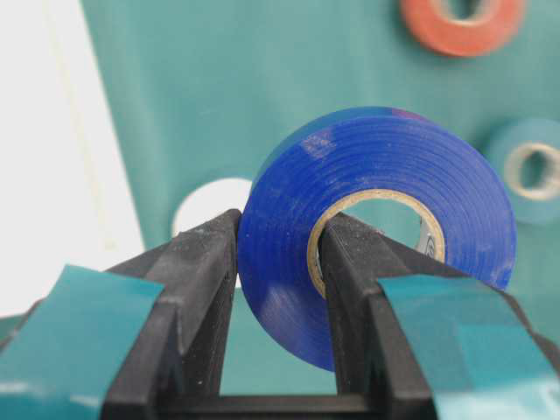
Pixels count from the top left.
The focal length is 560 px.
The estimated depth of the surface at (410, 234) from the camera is 5.5 inches.
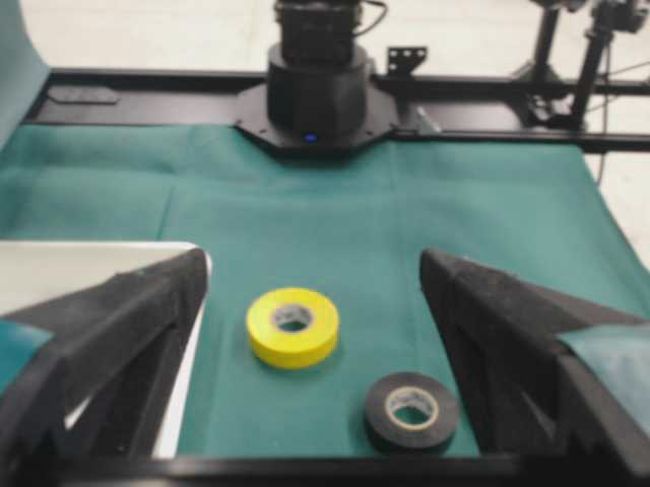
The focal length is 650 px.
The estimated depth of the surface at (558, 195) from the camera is 28.3 inches.
